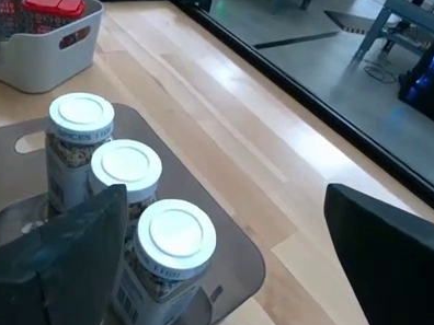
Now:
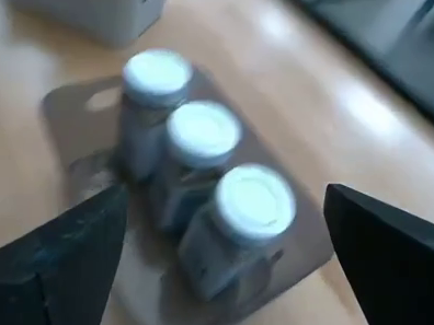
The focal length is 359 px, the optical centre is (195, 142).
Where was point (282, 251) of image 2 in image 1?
[221, 286]
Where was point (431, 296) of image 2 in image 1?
on the gripper
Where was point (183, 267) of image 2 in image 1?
[118, 313]
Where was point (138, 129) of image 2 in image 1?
[65, 170]
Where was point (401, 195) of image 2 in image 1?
hidden
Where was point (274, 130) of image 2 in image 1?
[214, 167]
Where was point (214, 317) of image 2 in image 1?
out of view
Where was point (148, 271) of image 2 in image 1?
hidden
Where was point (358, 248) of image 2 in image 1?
on the gripper
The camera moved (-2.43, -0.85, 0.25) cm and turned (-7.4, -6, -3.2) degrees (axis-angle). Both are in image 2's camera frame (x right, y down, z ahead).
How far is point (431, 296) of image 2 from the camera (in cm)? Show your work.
Match in image 1: it moves with the camera, so can't triangulate
Depth by eye ≈ 6.3 cm
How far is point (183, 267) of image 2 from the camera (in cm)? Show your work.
Match in image 1: (118, 313)
Lens distortion: small
Corrected for the turn = (118, 313) rotated by (7.4, 6, 3.2) degrees = (152, 254)
Parallax in x = 152 - 183 = -31 px
Pixels from centre = 152 - 195 = -43 px
Depth = (focal length × move right - pixels from centre × move ahead) / parallax = (359 × (-2.43) - (-43) × 0.25) / (-31) = (-872.37 - (-10.75)) / (-31) = -861.62 / (-31) = 27.8 cm
